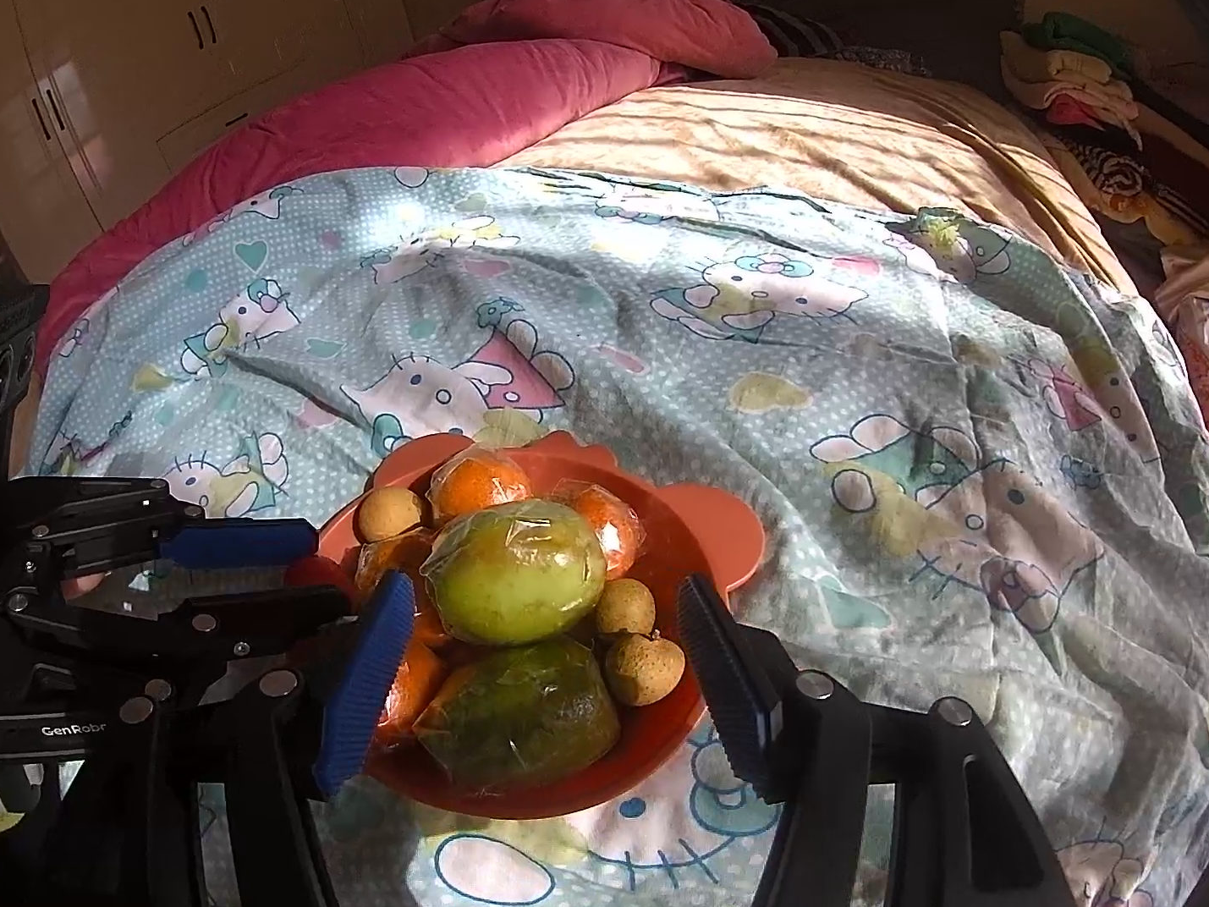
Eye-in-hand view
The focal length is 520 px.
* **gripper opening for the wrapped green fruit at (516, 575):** 48 millimetres.
